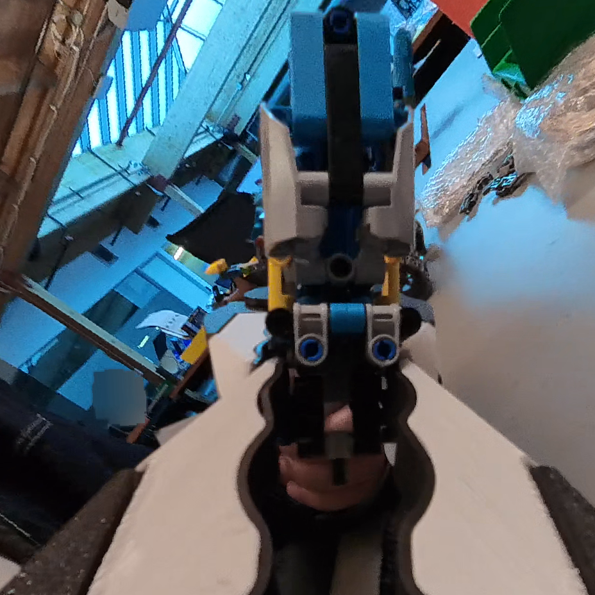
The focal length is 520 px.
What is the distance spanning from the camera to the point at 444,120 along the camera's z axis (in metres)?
1.071

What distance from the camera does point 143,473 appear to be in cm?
9.1

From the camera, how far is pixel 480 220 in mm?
490

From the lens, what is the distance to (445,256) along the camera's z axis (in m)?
0.503

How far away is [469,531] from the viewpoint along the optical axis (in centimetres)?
7.2

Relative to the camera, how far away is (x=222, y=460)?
93mm
